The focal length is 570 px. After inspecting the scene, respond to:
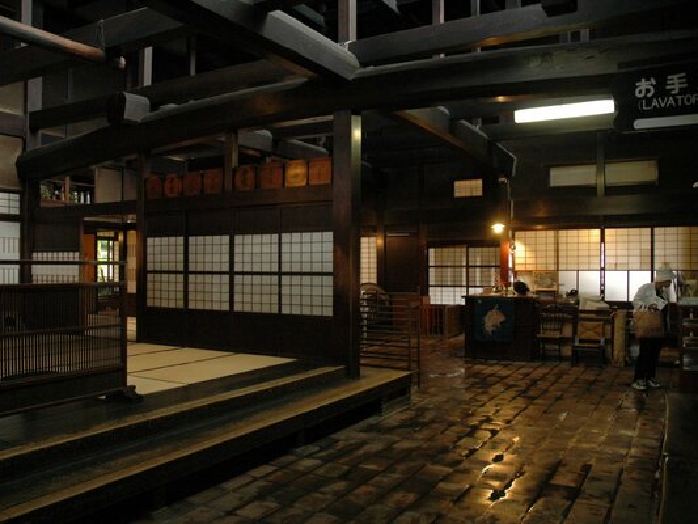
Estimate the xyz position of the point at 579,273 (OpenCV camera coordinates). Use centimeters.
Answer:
(499, 24, 1249)

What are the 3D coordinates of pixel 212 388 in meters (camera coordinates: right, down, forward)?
(-1.29, 1.20, 5.41)

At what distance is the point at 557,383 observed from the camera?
8.16 metres

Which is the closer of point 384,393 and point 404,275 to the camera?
point 384,393

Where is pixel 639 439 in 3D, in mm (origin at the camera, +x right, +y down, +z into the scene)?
(2795, 1706, 5551)

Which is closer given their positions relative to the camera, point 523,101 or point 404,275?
point 523,101

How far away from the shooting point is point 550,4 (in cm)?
458

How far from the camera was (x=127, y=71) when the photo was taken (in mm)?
11147

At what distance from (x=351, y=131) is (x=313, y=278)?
1.94 metres

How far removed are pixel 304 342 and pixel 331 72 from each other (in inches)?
133

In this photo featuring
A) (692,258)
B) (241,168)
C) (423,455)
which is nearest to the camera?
(423,455)

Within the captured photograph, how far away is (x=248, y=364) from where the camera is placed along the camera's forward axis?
6916 mm

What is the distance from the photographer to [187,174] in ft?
28.9

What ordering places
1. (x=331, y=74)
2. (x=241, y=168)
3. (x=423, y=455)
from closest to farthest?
1. (x=423, y=455)
2. (x=331, y=74)
3. (x=241, y=168)

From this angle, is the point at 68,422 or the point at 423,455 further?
the point at 423,455

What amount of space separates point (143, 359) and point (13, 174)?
18.2 feet

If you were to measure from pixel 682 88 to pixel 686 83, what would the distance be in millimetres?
45

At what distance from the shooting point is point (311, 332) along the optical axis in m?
7.38

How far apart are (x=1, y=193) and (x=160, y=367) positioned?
6.07 metres

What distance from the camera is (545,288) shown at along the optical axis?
12715 millimetres

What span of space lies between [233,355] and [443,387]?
9.48ft

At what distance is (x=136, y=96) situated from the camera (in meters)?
8.09

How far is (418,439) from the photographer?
5.46m
